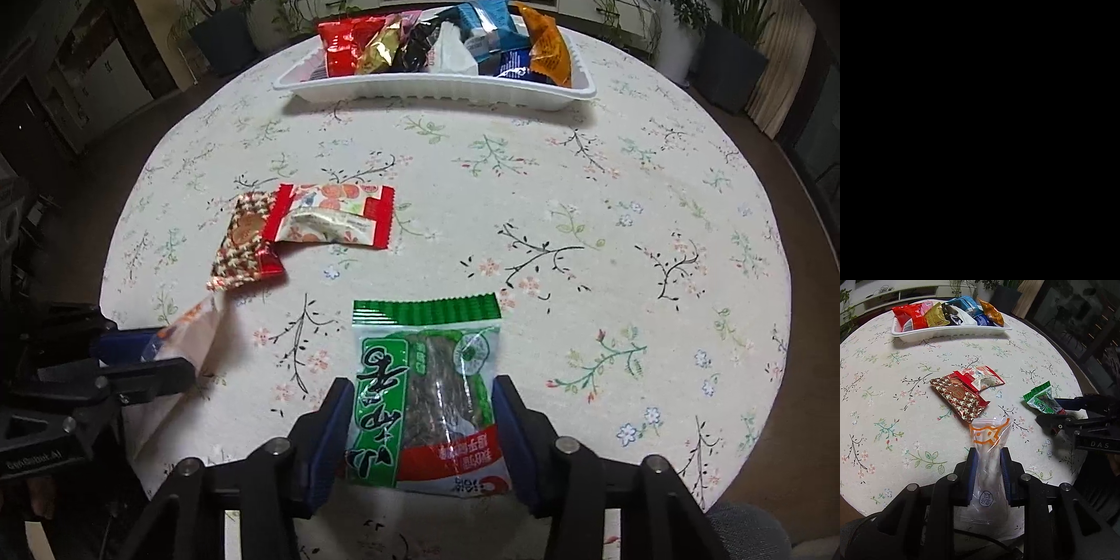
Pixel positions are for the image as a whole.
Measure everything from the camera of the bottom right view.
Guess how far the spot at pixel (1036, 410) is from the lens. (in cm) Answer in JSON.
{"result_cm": 19.1}
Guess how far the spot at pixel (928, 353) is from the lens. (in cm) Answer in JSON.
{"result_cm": 19.5}
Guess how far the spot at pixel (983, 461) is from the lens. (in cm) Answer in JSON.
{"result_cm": 12.1}
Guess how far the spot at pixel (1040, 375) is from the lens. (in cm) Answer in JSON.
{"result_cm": 24.5}
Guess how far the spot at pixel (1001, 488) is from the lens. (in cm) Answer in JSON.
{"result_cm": 11.4}
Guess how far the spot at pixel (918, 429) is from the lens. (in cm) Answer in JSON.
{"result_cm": 13.5}
